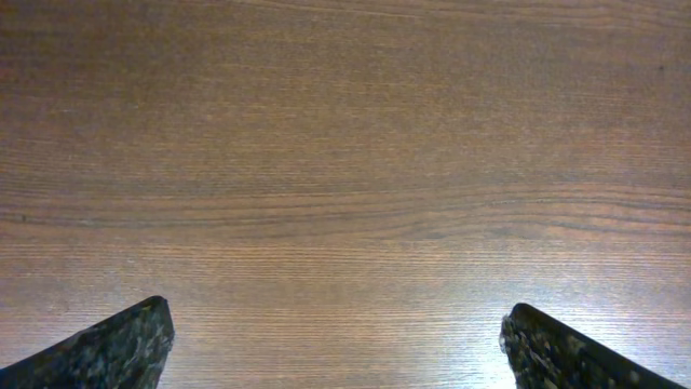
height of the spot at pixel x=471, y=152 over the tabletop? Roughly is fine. Its height is 0 millimetres.
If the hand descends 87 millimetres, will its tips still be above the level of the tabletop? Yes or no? Yes.
